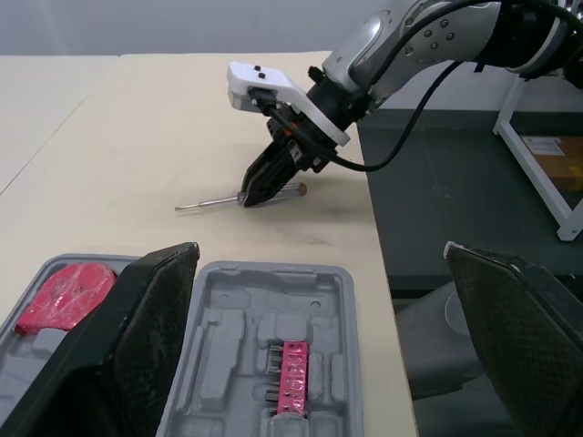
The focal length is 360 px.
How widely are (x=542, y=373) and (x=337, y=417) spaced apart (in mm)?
181

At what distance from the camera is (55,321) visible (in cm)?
24.9

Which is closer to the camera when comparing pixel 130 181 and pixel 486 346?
pixel 486 346

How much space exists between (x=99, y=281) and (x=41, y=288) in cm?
4.3

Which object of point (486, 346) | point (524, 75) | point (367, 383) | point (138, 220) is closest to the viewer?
point (486, 346)

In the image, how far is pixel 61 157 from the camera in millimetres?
415

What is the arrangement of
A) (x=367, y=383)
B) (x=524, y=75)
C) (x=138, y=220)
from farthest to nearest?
(x=138, y=220)
(x=524, y=75)
(x=367, y=383)

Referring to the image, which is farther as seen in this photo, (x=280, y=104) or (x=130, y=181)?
(x=130, y=181)

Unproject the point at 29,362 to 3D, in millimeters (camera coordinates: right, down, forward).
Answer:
(-178, 95, 236)

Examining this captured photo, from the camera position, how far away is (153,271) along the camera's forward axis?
7.3 centimetres

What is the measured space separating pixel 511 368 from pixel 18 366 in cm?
28.8

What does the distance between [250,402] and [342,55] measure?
264 mm

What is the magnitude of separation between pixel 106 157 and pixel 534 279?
1.452ft

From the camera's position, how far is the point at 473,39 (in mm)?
259

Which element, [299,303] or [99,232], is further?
[99,232]

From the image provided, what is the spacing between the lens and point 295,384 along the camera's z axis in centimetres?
22.3

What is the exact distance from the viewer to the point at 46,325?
249 millimetres

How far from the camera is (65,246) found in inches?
12.48

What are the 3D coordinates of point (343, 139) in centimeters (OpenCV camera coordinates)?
(4.2, -6.9, 30.4)

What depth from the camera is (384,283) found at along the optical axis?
296mm

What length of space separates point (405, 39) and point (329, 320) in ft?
0.681

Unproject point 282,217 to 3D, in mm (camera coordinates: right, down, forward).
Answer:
(-12, -3, 347)

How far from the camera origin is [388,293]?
289 mm
